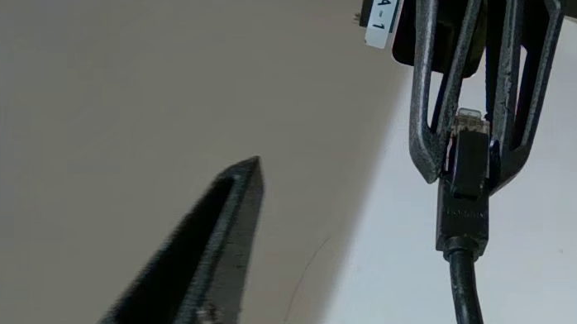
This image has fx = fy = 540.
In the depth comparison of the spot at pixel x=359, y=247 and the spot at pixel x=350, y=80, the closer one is the spot at pixel x=359, y=247.
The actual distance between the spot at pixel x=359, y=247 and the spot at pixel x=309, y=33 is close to 19.5 centimeters.
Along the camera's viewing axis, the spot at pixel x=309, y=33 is 48.1 centimeters out.
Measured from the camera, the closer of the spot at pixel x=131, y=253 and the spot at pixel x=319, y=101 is the spot at pixel x=131, y=253.
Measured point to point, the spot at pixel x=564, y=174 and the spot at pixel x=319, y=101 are 22.8 centimeters apart.
